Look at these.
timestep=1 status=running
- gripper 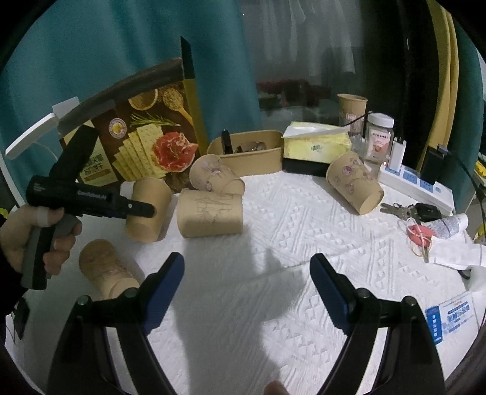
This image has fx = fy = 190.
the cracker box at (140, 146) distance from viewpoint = 29.5 centimeters
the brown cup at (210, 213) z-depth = 23.3 centimeters
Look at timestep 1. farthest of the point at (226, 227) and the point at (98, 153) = The point at (98, 153)
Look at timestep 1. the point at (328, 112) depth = 81.6 centimeters
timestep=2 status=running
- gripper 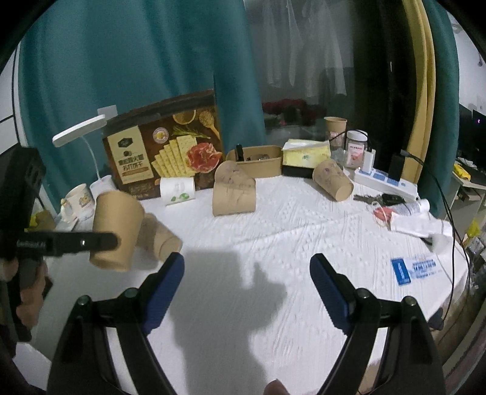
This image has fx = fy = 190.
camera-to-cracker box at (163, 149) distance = 42.2 centimeters
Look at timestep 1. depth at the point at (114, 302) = 6.1 centimeters
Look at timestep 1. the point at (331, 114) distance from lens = 82.5 centimeters
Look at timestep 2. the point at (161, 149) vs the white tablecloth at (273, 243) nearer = The white tablecloth at (273, 243)
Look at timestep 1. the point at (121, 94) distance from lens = 22.9 centimeters
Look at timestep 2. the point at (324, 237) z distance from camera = 30.5 centimeters
